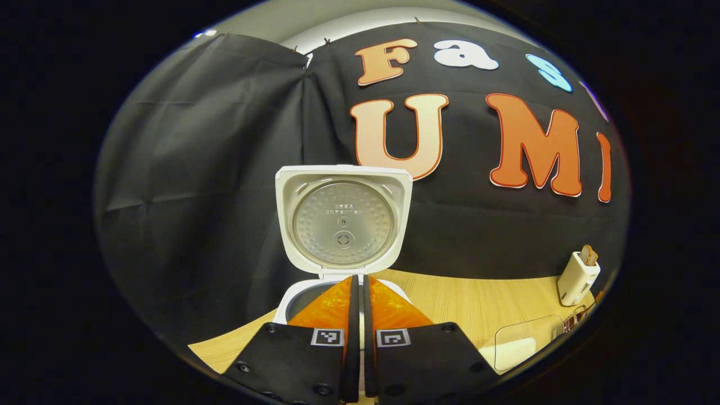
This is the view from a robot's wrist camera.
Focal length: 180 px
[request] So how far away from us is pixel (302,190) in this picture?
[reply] 0.294m
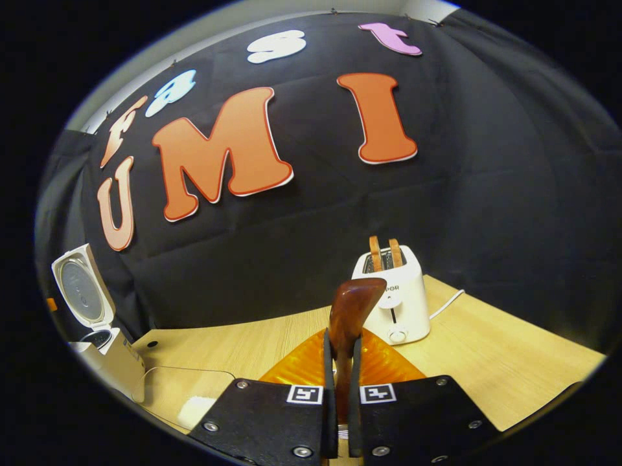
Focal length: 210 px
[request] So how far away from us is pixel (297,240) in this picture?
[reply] 0.479m
